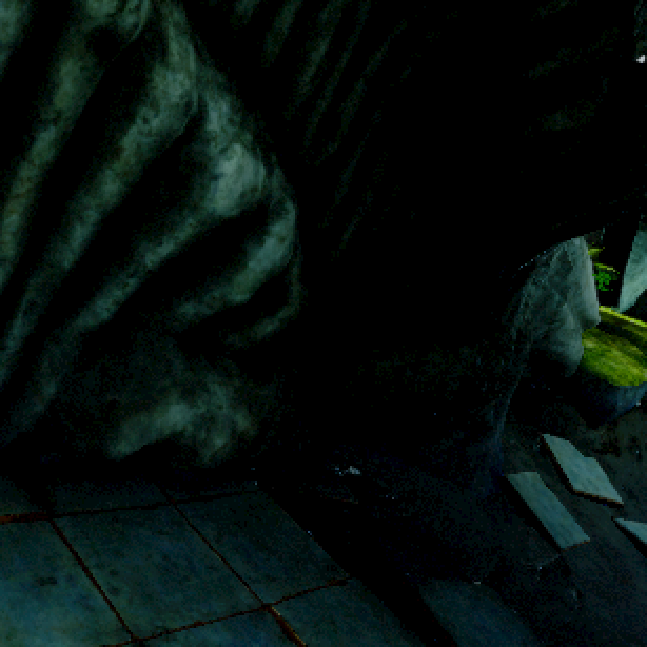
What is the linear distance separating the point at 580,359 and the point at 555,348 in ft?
2.23

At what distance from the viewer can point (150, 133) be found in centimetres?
222

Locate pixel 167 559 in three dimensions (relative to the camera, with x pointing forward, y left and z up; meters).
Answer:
(3.35, 0.81, -1.19)

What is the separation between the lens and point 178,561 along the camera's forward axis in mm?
3374

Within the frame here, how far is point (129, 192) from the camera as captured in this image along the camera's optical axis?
7.75 feet

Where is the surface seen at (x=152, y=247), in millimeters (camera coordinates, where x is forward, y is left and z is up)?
(2485, 666, 292)

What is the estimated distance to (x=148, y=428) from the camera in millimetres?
2611

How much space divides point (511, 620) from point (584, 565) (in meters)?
2.51

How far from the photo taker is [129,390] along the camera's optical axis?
104 inches

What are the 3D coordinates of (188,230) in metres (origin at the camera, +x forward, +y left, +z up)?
(2.43, 0.51, 0.34)

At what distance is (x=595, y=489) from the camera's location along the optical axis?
26.6 feet

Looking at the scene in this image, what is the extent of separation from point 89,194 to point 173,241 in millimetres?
355

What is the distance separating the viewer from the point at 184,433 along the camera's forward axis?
2.68m

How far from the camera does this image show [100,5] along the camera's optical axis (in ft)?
6.18

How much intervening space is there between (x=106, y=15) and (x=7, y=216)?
845mm

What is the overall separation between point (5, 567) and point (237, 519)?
1.53 meters

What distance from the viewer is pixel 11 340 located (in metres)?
2.61
